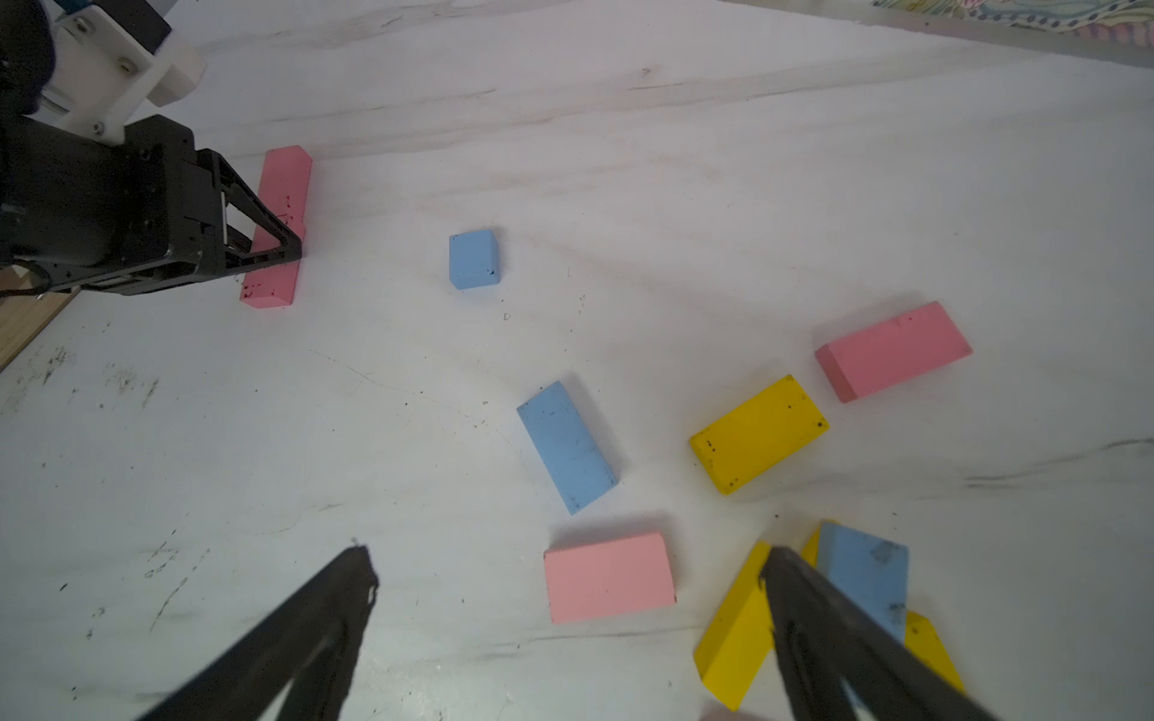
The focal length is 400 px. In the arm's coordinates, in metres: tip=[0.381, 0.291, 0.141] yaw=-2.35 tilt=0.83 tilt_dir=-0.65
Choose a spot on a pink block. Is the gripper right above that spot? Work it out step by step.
Pink block: pixel (610, 577)
Spot straight below the gripper: (598, 541)
Gap right in the image ≈ 0.006 m
Gap up in the image ≈ -0.014 m
Image right, in the arm's axes = (cos(yaw), sin(yaw)) = (cos(-2.35), sin(-2.35)) = (-0.703, -0.711)
Image up, in the arm's axes = (-sin(yaw), cos(yaw)) = (0.711, -0.703)
Move = gap right × image right + gap up × image up = 0.006 × (-0.703, -0.711) + (-0.014) × (0.711, -0.703) = (-0.014, 0.006) m
New position = tip + move = (0.381, 0.291) + (-0.014, 0.006) = (0.367, 0.297) m
Length of the move = √((-0.014)² + 0.006²) = 0.015 m
Lined up (within 0.02 m)? 0.015 < 0.02, so yes
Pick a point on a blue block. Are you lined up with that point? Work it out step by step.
Blue block: pixel (864, 575)
Spot straight below the gripper: (598, 541)
Gap right in the image ≈ 0.111 m
Gap up in the image ≈ -0.010 m
Image right, in the arm's axes = (cos(yaw), sin(yaw)) = (cos(-2.35), sin(-2.35)) = (-0.703, -0.711)
Image up, in the arm's axes = (-sin(yaw), cos(yaw)) = (0.711, -0.703)
Move = gap right × image right + gap up × image up = 0.111 × (-0.703, -0.711) + (-0.010) × (0.711, -0.703) = (-0.085, -0.072) m
New position = tip + move = (0.381, 0.291) + (-0.085, -0.072) = (0.296, 0.219) m
Length of the move = √((-0.085)² + (-0.072)²) = 0.111 m
Lined up (within 0.02 m)? 0.111 ≥ 0.02, so no
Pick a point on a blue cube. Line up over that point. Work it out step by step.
Blue cube: pixel (472, 259)
Spot straight below the gripper: (598, 541)
Gap right in the image ≈ -0.076 m
Gap up in the image ≈ 0.153 m
Image right, in the arm's axes = (cos(yaw), sin(yaw)) = (cos(-2.35), sin(-2.35)) = (-0.703, -0.711)
Image up, in the arm's axes = (-sin(yaw), cos(yaw)) = (0.711, -0.703)
Move = gap right × image right + gap up × image up = -0.076 × (-0.703, -0.711) + 0.153 × (0.711, -0.703) = (0.162, -0.054) m
New position = tip + move = (0.381, 0.291) + (0.162, -0.054) = (0.543, 0.237) m
Length of the move = √(0.162² + (-0.054)²) = 0.171 m
Lined up before moving (within 0.02 m)? 0.171 ≥ 0.02, so no
